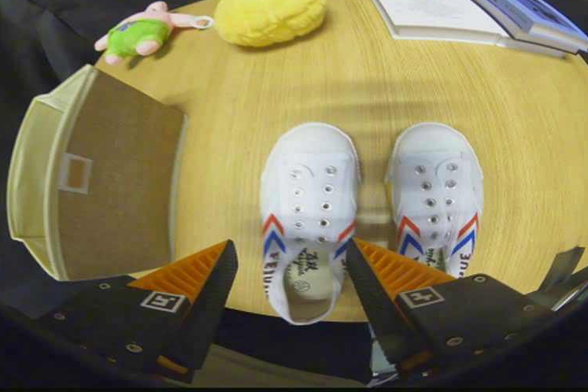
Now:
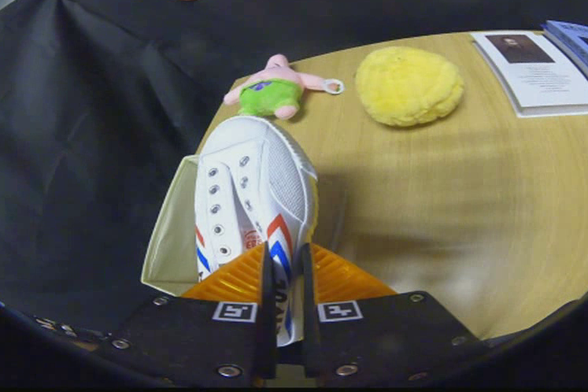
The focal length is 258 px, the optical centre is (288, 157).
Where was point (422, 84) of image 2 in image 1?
out of view
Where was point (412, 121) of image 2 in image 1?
[263, 38]
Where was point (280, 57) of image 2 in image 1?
[160, 4]
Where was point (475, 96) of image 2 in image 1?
[346, 20]
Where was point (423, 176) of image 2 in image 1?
[273, 94]
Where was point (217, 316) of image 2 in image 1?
on the gripper
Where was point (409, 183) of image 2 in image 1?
[258, 102]
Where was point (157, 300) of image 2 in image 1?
on the gripper
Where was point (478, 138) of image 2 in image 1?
[341, 54]
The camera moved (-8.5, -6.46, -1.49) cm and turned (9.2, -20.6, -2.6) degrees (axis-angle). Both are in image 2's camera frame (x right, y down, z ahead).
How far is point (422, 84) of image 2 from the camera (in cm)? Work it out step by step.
Same point in image 1: out of view, so can't triangulate
Depth by eye ≈ 28.8 cm
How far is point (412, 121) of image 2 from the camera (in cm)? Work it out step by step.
Same point in image 1: (263, 38)
Lens distortion: too large to triangulate
Depth by eye ≈ 31.1 cm
